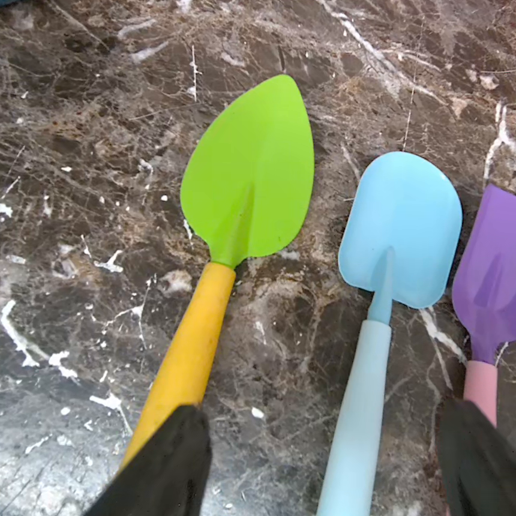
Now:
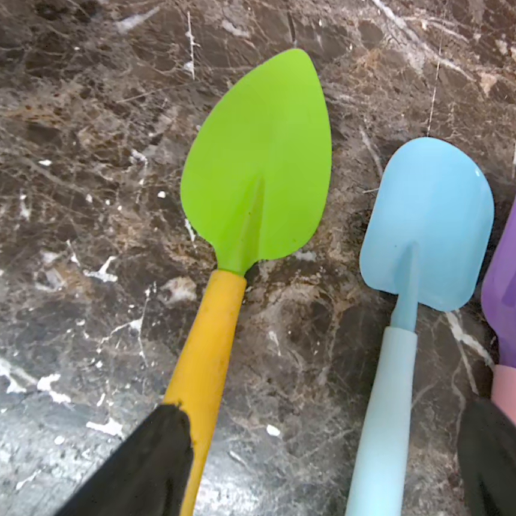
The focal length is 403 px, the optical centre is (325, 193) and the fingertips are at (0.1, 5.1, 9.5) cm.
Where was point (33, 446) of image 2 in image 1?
[43, 415]
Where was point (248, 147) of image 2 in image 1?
[240, 158]
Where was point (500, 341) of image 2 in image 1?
[472, 339]
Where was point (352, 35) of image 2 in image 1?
[335, 65]
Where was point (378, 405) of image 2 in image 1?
[353, 395]
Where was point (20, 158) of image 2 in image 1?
[45, 165]
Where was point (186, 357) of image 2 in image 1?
[180, 341]
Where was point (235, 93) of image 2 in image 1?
[230, 112]
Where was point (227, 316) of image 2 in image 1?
[217, 306]
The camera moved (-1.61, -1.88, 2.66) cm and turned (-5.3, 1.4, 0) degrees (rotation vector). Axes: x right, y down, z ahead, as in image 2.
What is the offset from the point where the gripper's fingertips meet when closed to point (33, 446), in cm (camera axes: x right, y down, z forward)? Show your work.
In image 1: (43, 415)
Lens distortion: small
With the camera's turn undone = (43, 415) rotated by (5.3, -1.4, 0) degrees = (41, 372)
Disparity in y = 372 - 446 = -74 px
Pixels from centre = 372 - 193 = 179 px
Depth = (focal length * move down - pixels from centre * move ahead) / disparity = (403 * (-1.88) - 179 * 2.66) / (-74) = (-757.64 - 476.14) / (-74) = -1233.78 / (-74) = 16.7 cm
Right of the camera: about -12.1 cm
Down from the camera: about 9.8 cm
Offset = (right, down, depth) - fingertips = (-12.1, 9.8, 16.7) - (0.1, 5.1, 9.5) = (-12.2, 4.7, 7.2) cm
Between the fingers? no
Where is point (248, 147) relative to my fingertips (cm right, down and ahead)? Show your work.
In image 1: (240, 158)
Lens distortion: small
With the camera's turn undone = (240, 158) rotated by (5.3, -1.4, 0) degrees = (229, 120)
Disparity in y = 120 - 147 = -27 px
Pixels from centre = 120 - 193 = -73 px
Depth = (focal length * move down - pixels from centre * move ahead) / disparity = (403 * (-1.88) - (-73) * 2.66) / (-27) = (-757.64 - (-194.18)) / (-27) = -563.46 / (-27) = 20.9 cm
Right of the camera: about -4.0 cm
Down from the camera: about -2.2 cm
Offset = (right, down, depth) - fingertips = (-4.0, -2.2, 20.9) - (0.1, 5.1, 9.5) = (-4.1, -7.3, 11.4) cm
Between the fingers? no
